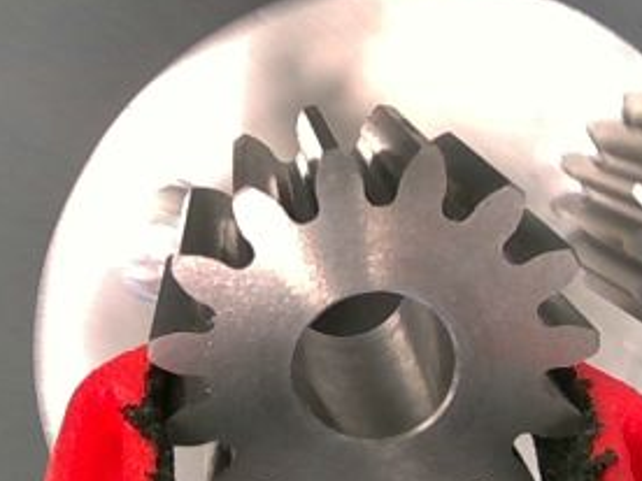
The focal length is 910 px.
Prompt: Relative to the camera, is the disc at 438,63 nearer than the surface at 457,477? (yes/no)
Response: no

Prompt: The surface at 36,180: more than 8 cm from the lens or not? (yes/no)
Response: yes

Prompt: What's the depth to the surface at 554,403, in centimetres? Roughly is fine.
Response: 9 cm or so.

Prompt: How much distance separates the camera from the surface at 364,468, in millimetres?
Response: About 91 mm from the camera.

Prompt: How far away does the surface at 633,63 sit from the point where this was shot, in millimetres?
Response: The depth is 160 mm.

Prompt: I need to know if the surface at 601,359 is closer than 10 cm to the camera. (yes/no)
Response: no

